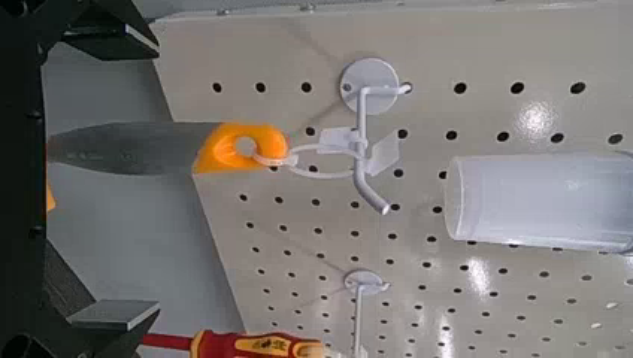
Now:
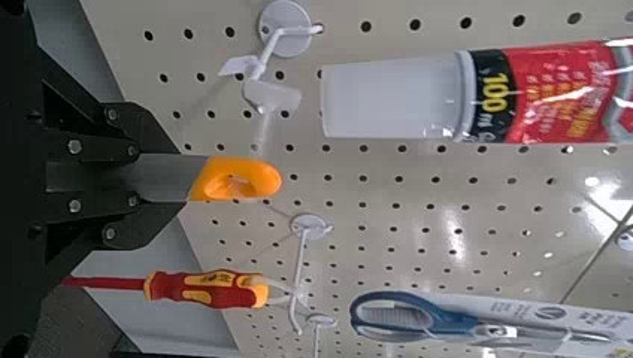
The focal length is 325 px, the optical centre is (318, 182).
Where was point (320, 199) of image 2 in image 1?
[380, 256]
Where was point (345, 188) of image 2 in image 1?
[410, 248]
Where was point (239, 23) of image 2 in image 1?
[318, 79]
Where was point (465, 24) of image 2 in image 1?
[577, 89]
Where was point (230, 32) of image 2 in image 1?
[306, 87]
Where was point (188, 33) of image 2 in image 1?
[260, 87]
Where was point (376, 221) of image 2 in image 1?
[439, 281]
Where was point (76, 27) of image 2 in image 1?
[138, 72]
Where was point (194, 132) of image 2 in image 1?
[252, 184]
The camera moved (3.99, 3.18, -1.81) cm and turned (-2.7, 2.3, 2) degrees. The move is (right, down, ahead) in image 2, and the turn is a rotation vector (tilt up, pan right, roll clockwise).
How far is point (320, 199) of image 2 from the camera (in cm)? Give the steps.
Match in image 1: (380, 256)
Lens distortion: small
Without the rotation = (380, 256) rotated by (2.7, -2.3, -2) degrees = (368, 238)
Shift in x = 368 − 320 = 48 px
Pixels from centre = 368 − 318 = 50 px
Depth = (focal length × move right − pixels from centre × move ahead) ÷ shift = (325 × 3.99 − 50 × (-1.81)) ÷ 48 = (1296.75 − (-90.5)) ÷ 48 = 1387.25 ÷ 48 = 28.9 cm
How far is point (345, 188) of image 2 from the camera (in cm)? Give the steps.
Match in image 1: (410, 248)
Lens distortion: small
Without the rotation = (410, 248) rotated by (2.7, -2.3, -2) degrees = (397, 229)
Shift in x = 397 − 345 = 52 px
Pixels from centre = 397 − 318 = 79 px
Depth = (focal length × move right − pixels from centre × move ahead) ÷ shift = (325 × 3.99 − 79 × (-1.81)) ÷ 52 = (1296.75 − (-142.99)) ÷ 52 = 1439.74 ÷ 52 = 27.7 cm
